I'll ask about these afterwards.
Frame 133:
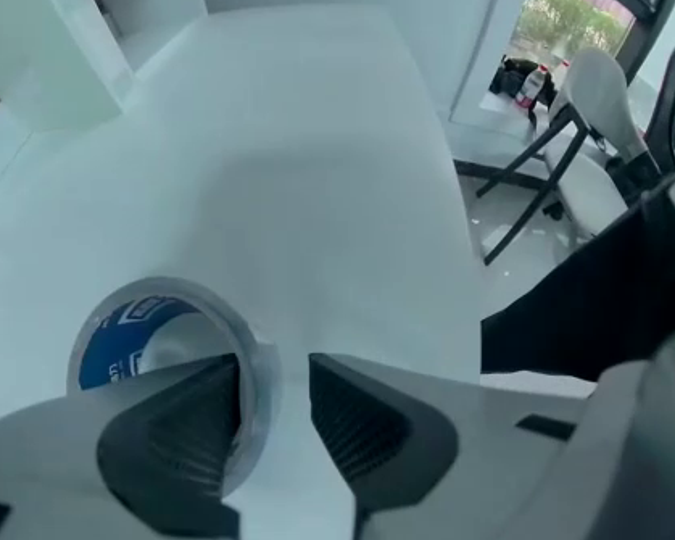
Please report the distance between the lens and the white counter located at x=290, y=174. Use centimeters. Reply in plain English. Estimated at 17.9 cm.
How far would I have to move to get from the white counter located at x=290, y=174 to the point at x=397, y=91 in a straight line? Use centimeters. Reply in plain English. I get 16.7 cm.
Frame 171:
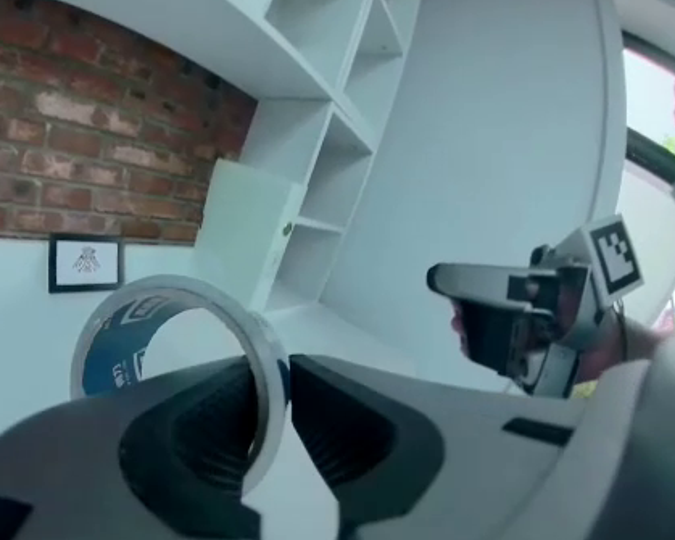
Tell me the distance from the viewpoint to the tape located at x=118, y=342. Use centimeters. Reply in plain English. I'd say 9.2 cm.
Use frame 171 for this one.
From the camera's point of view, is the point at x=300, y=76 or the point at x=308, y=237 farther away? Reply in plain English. It's the point at x=308, y=237.
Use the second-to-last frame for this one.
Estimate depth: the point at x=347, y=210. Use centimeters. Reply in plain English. Close to 17.3 cm.
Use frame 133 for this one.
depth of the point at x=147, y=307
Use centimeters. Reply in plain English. Around 10.1 cm.
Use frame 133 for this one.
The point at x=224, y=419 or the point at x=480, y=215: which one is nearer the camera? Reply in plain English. The point at x=224, y=419, I think.
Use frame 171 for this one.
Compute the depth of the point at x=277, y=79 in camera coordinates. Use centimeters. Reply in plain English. I'd estimate 38.6 cm.
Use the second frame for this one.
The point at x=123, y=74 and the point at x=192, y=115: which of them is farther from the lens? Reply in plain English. I'd go with the point at x=192, y=115.
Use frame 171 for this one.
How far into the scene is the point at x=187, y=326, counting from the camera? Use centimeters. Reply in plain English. About 43.2 cm from the camera.
